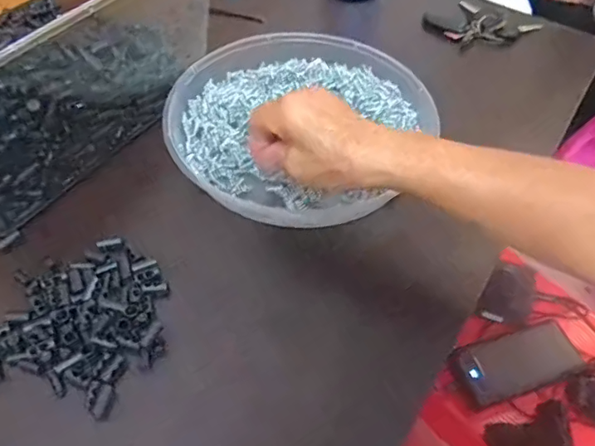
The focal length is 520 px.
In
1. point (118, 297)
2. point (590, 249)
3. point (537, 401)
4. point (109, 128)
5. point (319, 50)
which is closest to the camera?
point (590, 249)

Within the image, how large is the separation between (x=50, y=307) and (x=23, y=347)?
0.102 feet

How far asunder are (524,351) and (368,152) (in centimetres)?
46.1

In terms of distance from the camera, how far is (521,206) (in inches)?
12.50

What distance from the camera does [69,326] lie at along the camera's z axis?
0.351 metres

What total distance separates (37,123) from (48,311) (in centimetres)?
13.3

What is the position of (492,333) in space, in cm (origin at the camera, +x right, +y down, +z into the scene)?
(25.3, 14.4, 68.1)

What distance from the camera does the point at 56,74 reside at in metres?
0.394

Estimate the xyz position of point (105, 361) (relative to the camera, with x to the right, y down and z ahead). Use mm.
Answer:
(-125, 90, 344)

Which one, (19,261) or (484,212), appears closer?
(484,212)

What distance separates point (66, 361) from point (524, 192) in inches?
12.05

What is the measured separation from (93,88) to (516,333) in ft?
1.881

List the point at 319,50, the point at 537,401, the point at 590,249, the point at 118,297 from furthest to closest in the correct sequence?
the point at 537,401 > the point at 319,50 > the point at 118,297 > the point at 590,249

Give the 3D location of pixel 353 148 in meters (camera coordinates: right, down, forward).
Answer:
(0.037, -0.049, 0.344)

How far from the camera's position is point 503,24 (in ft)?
1.985

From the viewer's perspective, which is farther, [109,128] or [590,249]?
[109,128]

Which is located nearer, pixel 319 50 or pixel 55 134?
pixel 55 134

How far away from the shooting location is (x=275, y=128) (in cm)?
36.6

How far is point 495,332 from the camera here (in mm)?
681

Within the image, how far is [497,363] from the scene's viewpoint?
26.48 inches

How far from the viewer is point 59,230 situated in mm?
422

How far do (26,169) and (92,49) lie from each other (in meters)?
0.114

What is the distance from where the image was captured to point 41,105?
1.214 ft
